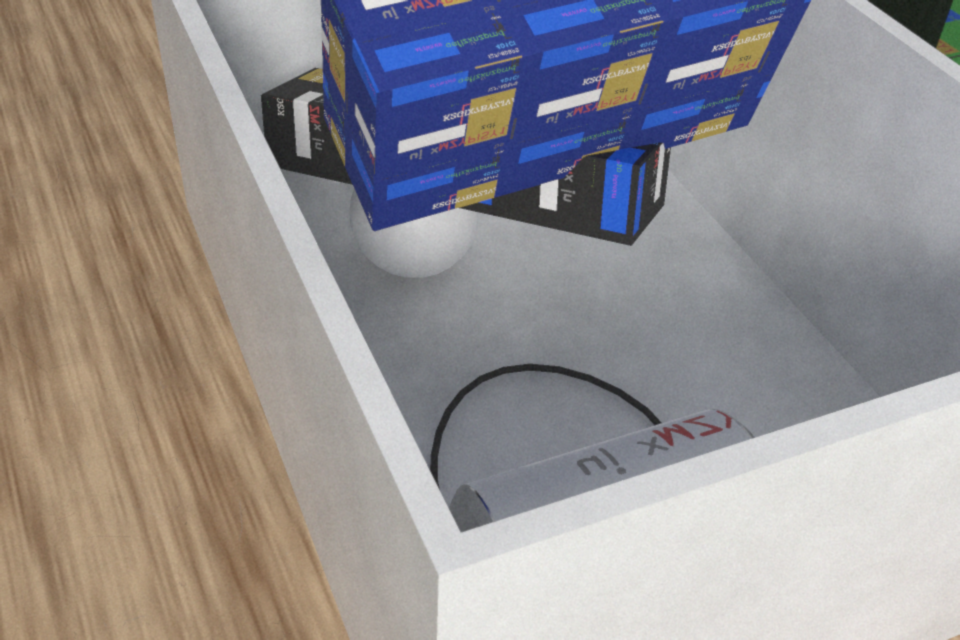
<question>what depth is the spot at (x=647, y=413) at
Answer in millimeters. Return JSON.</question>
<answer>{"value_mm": 533}</answer>
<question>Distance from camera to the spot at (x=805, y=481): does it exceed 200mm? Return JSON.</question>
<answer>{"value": true}</answer>
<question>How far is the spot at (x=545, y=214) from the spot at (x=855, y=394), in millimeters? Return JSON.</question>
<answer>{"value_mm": 190}</answer>
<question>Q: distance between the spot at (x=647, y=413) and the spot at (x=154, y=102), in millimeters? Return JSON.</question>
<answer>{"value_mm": 407}</answer>
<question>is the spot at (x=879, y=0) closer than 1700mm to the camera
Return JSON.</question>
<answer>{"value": false}</answer>
